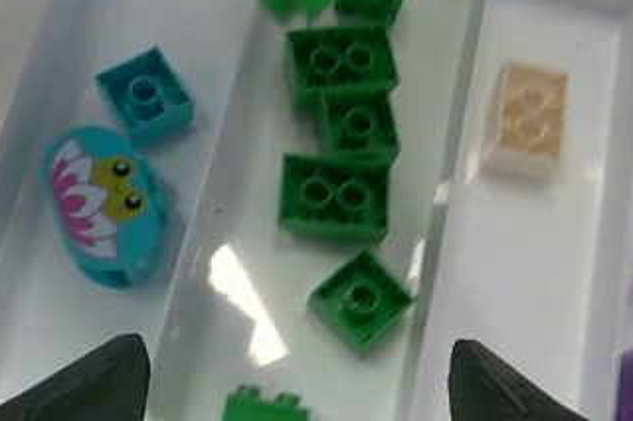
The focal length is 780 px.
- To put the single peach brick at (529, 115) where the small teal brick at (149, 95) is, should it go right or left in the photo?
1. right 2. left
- 2. left
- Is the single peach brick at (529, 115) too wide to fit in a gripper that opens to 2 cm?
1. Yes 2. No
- 1. Yes
